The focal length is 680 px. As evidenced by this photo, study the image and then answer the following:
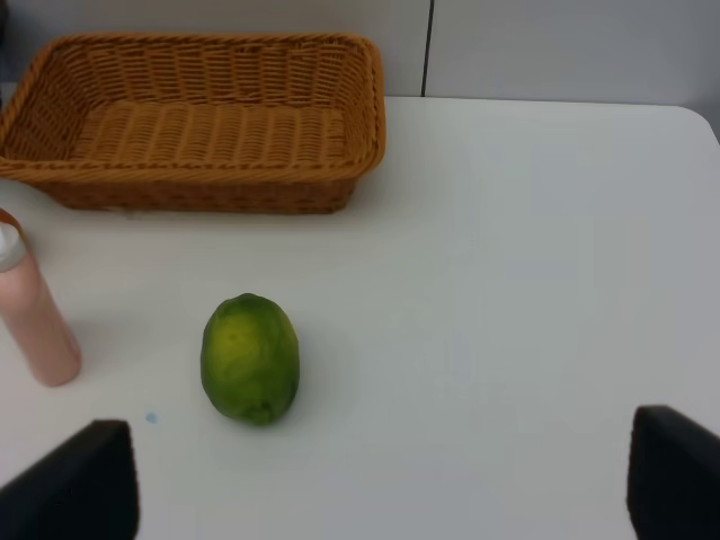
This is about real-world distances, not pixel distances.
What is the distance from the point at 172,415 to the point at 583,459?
250mm

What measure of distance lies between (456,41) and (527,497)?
409mm

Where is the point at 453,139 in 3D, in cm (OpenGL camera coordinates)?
(8.5, 11.9, -62.6)

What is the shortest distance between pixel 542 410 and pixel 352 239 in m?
0.195

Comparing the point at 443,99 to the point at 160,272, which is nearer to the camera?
the point at 160,272

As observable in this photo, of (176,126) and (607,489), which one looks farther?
(176,126)

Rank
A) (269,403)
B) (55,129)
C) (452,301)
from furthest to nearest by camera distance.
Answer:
(55,129)
(452,301)
(269,403)

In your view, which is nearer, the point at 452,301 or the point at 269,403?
the point at 269,403

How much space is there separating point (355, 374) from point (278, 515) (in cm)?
10.3

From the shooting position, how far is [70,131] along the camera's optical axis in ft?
2.006

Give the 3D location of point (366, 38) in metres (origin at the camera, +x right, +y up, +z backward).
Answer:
(0.006, 0.204, -0.609)

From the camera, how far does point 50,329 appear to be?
1.335 ft

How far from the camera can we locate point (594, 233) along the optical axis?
0.544 meters

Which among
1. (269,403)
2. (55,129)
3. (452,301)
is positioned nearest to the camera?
(269,403)

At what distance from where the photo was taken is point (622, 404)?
43.7 centimetres

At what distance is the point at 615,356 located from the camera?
18.17 inches

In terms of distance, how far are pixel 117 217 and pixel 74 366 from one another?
151 mm

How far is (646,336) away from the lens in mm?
474

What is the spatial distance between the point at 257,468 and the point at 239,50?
0.385 metres

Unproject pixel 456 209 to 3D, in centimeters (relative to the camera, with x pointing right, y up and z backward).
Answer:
(7.9, 5.0, -56.2)

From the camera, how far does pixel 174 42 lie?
2.025 ft

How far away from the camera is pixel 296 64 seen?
62.9 cm

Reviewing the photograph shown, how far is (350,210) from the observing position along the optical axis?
1.837 feet
